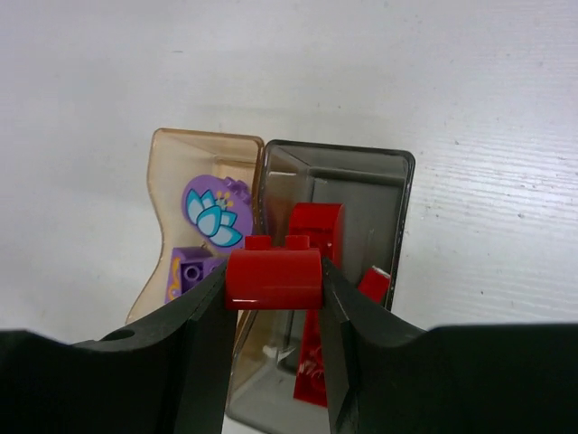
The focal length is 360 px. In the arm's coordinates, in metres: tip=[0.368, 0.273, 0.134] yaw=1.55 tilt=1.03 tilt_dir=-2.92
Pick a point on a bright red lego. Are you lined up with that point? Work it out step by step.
Bright red lego: pixel (269, 278)
Where the gripper would land if lowered vertically: (278, 265)
Gap right in the picture ≈ 0.009 m (measured parallel to the ground, though from here the point appears left of the landing spot)
Gap up in the picture ≈ -0.004 m
Picture right, in the arm's axes = (cos(yaw), sin(yaw)) = (cos(1.55), sin(1.55)) = (0.021, 1.000)
Picture up, in the arm's axes = (-sin(yaw), cos(yaw)) = (-1.000, 0.021)
Move = gap right × picture right + gap up × picture up = 0.009 × (0.021, 1.000) + (-0.004) × (-1.000, 0.021) = (0.004, 0.009) m
New position = tip + move = (0.368, 0.273) + (0.004, 0.009) = (0.372, 0.282) m
Distance to move = √(0.004² + 0.009²) = 0.010 m
Lined up (within 0.02 m)? 0.010 < 0.02, so yes
